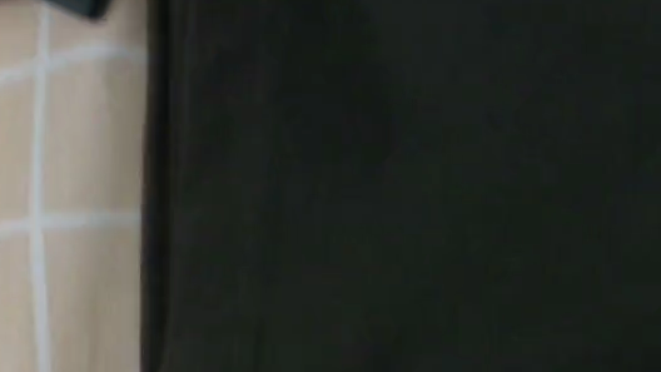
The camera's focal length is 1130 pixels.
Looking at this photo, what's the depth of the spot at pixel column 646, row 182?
0.271 meters
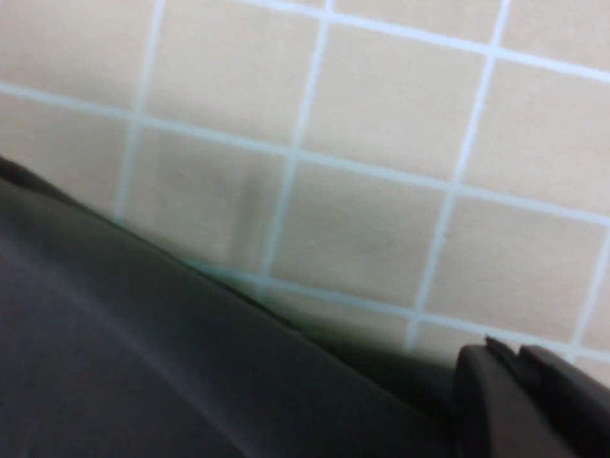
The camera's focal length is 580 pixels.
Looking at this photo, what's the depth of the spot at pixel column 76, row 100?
0.180 meters
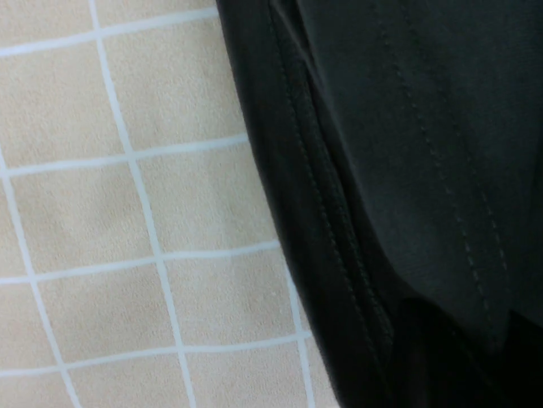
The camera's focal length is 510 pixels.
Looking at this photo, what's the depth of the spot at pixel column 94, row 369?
0.198 meters
